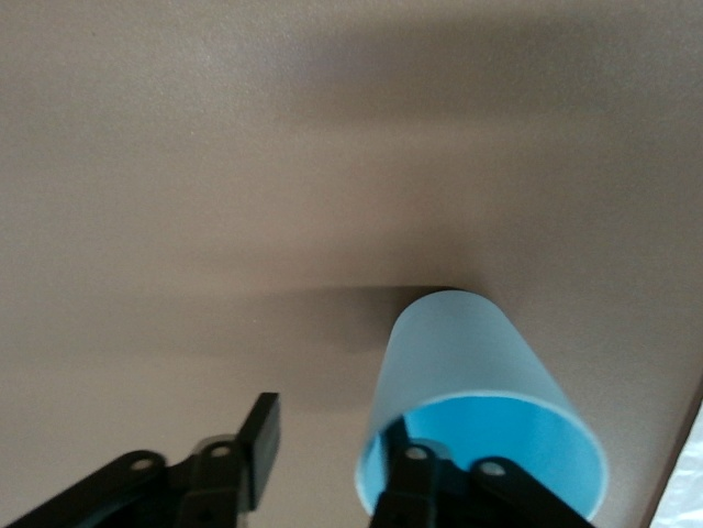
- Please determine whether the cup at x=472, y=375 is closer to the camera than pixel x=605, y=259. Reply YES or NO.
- YES
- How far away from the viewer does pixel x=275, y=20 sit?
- 15.4cm
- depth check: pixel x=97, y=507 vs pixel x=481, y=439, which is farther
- pixel x=481, y=439
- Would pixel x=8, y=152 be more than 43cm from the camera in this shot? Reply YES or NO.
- NO
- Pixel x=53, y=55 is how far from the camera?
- 16.3cm
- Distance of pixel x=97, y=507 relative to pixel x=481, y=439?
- 14.6cm
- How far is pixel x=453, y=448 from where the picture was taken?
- 18.3cm
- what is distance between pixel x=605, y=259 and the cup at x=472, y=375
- 10.2cm
